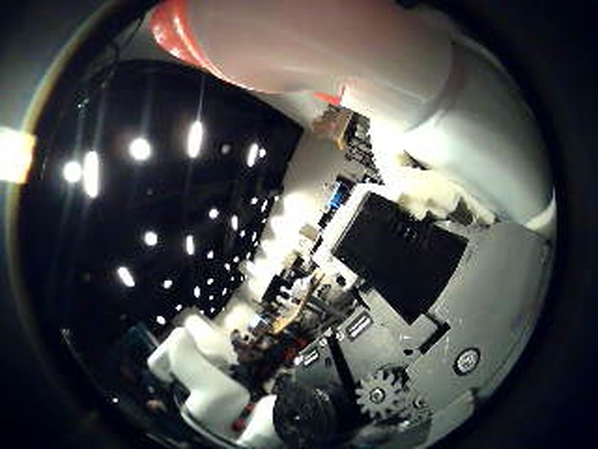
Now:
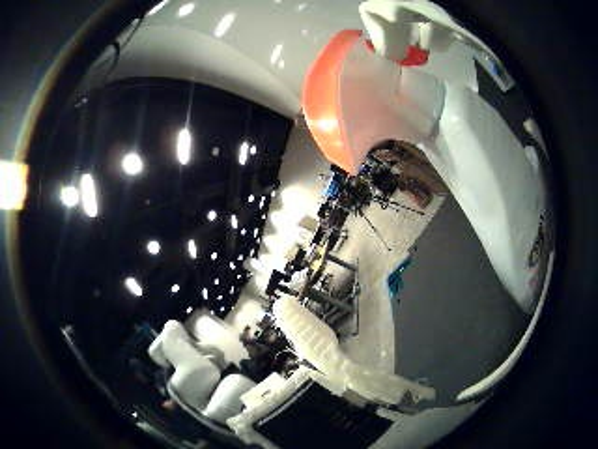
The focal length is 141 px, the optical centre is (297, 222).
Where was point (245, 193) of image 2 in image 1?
[249, 195]
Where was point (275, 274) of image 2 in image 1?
[276, 279]
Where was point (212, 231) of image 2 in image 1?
[212, 229]
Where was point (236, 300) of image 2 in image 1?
[227, 302]
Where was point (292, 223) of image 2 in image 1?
[292, 230]
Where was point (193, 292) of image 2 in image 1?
[185, 290]
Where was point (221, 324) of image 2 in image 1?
[209, 324]
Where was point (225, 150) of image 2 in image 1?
[235, 148]
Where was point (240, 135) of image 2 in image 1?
[250, 135]
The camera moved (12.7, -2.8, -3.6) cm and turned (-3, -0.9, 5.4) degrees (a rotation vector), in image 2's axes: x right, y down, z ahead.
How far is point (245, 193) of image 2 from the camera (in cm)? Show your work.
Match in image 1: (249, 195)
Lens distortion: small
Corrected for the turn = (249, 195) rotated by (3, 0.9, -5.4) degrees = (248, 192)
Disparity in x = 248 - 245 = 3 px, too small to triangulate
Depth: about 511.3 cm
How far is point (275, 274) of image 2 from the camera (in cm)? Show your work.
Match in image 1: (276, 279)
Lens distortion: small
Corrected for the turn = (276, 279) rotated by (3, 0.9, -5.4) degrees = (284, 272)
Disparity in x = 284 - 275 = 9 px, too small to triangulate
Depth: about 202.6 cm
